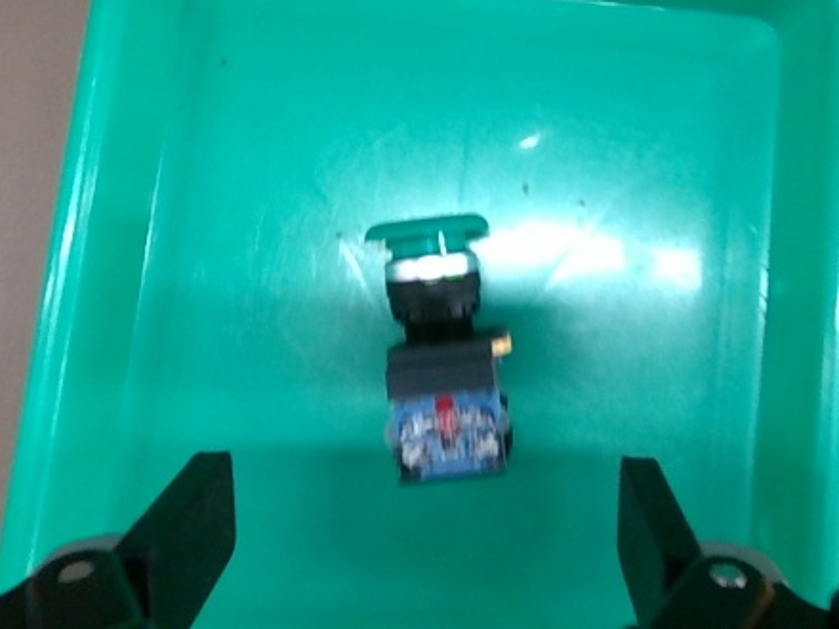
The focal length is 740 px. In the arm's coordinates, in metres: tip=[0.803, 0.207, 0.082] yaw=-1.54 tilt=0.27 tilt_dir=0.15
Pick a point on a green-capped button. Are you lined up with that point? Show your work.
Green-capped button: pixel (439, 355)
Going straight down, the gripper lands at: (449, 445)
Error right in the image ~ -0.003 m
Error up in the image ~ 0.026 m
Image right, in the arm's axes = (cos(yaw), sin(yaw)) = (cos(-1.54), sin(-1.54)) = (0.031, -1.000)
Image up, in the arm's axes = (-sin(yaw), cos(yaw)) = (1.000, 0.031)
Move = error right * image right + error up * image up = -0.003 * (0.031, -1.000) + 0.026 * (1.000, 0.031) = (0.026, 0.004) m
New position = tip + move = (0.803, 0.207) + (0.026, 0.004) = (0.829, 0.211) m
Distance to move = sqrt(0.026**2 + 0.004**2) = 0.026 m
Lined up (within 0.02 m)? 0.026 >= 0.02, so no
